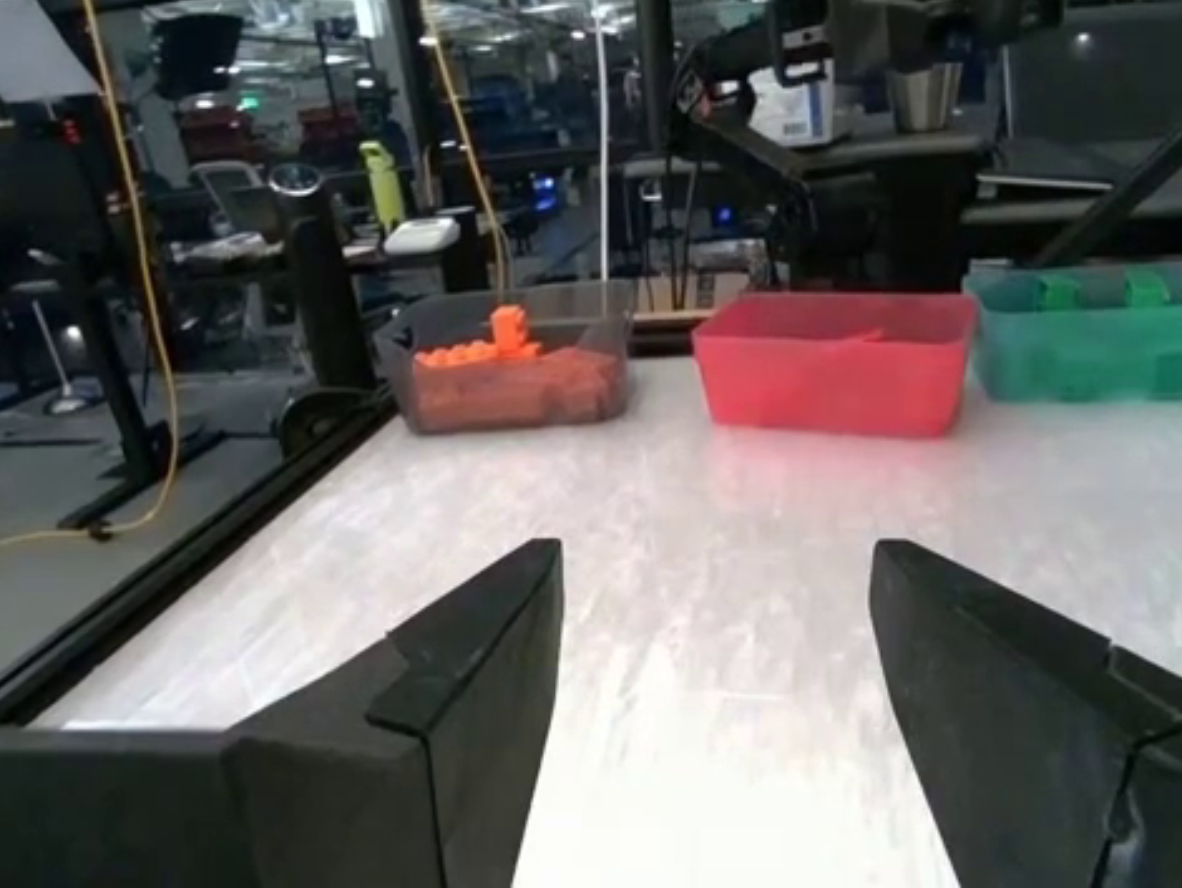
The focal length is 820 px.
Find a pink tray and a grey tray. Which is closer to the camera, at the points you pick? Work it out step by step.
Pink tray: pixel (838, 360), depth ≈ 53.6 cm
Grey tray: pixel (509, 360), depth ≈ 61.4 cm
Depths: 53.6 < 61.4
Closer to the camera: pink tray
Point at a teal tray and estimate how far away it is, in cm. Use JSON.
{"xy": [1125, 333], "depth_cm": 53.8}
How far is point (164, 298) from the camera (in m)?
2.29
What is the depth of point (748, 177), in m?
0.79
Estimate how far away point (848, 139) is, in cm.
100.6
